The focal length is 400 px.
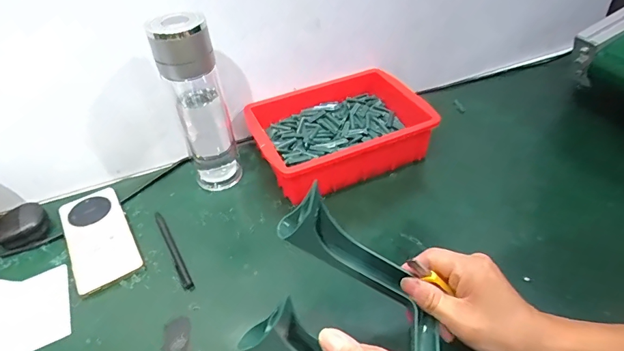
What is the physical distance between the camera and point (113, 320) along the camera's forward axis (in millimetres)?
439

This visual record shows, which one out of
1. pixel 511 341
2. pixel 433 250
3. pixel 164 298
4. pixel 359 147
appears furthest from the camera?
pixel 359 147

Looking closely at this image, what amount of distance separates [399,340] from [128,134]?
1.540 feet

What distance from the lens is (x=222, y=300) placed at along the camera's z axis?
0.45m

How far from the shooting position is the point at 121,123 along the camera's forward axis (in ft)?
1.93

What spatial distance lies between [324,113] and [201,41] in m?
0.26

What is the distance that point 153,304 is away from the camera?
45.0cm

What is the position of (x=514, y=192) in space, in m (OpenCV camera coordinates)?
(0.288, 0.025, 0.566)

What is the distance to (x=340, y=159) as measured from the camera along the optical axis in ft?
1.71

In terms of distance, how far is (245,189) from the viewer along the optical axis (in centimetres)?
57.9

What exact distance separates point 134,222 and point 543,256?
526 mm

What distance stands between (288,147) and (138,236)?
0.24 m

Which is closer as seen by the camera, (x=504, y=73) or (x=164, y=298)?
(x=164, y=298)

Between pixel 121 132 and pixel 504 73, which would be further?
pixel 504 73

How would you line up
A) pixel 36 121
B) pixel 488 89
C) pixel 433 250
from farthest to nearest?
pixel 488 89 → pixel 36 121 → pixel 433 250

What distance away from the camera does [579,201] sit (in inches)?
21.58

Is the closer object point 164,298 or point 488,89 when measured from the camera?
point 164,298

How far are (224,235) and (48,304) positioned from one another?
0.21m

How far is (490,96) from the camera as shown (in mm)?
754

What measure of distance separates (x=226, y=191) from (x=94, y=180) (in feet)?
0.68

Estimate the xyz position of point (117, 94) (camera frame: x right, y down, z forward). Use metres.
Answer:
(-0.280, -0.117, 0.573)

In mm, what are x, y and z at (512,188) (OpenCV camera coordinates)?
(289, 19, 573)

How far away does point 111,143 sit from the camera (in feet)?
1.96
